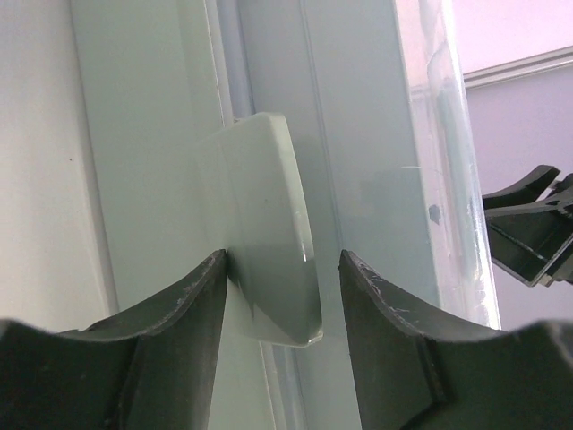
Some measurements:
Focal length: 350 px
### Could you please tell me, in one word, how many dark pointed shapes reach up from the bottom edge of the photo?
Two

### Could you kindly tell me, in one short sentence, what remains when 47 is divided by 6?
The remainder is 5.

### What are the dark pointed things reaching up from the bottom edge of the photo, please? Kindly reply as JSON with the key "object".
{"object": "gripper fingers"}

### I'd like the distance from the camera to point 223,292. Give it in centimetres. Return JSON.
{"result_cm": 13.4}

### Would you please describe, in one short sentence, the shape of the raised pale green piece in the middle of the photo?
It is roughly rectangular with rounded corners.

